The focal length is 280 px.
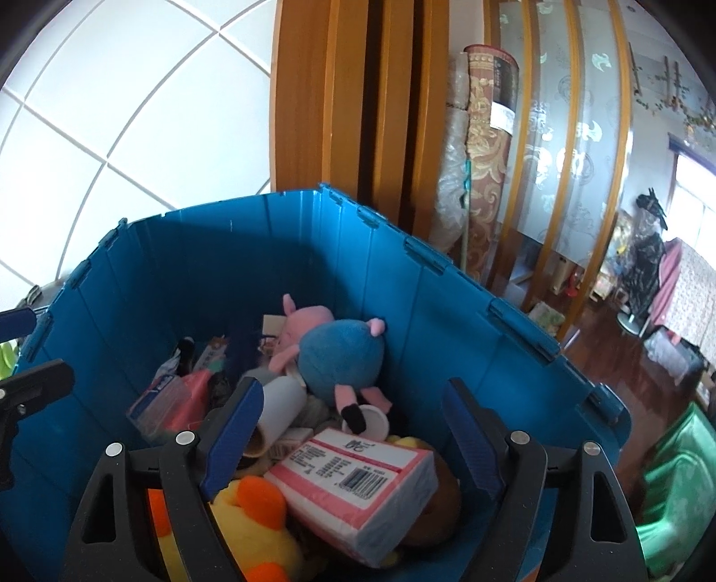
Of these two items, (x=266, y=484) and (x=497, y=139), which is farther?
(x=497, y=139)

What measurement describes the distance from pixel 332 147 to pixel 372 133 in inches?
5.32

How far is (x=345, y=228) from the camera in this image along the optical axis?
385mm

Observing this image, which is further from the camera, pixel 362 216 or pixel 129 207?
pixel 129 207

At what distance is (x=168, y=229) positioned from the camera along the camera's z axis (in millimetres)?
400

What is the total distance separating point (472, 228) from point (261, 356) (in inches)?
31.42

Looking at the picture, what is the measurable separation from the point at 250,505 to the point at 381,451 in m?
0.106

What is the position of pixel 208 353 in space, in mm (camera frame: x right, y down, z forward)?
(-272, 92, 468)

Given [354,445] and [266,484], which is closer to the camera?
[266,484]

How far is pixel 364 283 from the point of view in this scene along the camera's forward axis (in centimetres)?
34.6

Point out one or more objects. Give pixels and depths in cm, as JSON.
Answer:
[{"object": "blue crate", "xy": [452, 313], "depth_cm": 21.1}]

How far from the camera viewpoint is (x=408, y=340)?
0.893 feet

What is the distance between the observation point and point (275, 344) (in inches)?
16.62

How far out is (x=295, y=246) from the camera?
0.518 meters

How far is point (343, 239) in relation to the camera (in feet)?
1.287

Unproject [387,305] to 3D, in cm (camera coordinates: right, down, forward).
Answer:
(3.9, 0.0, 30.1)

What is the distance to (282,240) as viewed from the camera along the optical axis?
0.501 meters

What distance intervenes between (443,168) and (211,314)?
74.9 centimetres
